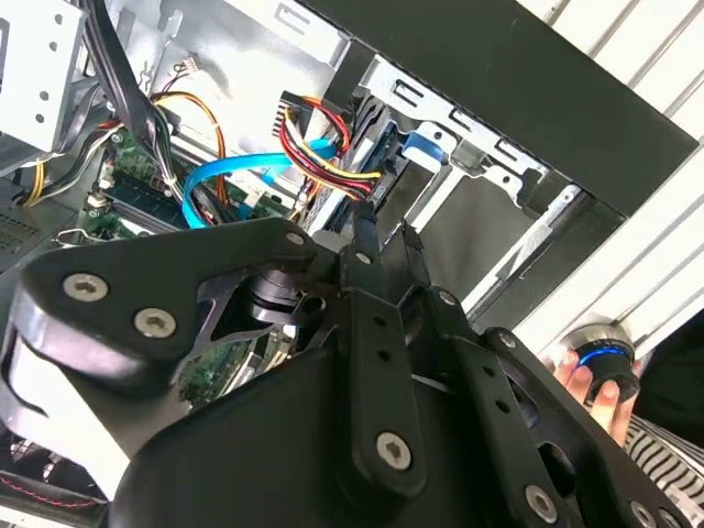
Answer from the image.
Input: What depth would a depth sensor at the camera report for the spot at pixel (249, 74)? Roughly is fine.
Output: Roughly 12 in
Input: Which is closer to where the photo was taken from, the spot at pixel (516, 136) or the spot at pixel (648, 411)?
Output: The spot at pixel (516, 136)
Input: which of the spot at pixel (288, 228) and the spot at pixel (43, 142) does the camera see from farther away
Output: The spot at pixel (43, 142)
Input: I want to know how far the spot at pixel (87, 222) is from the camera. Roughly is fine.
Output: Roughly 14 in
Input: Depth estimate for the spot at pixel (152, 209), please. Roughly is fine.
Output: Roughly 13 in
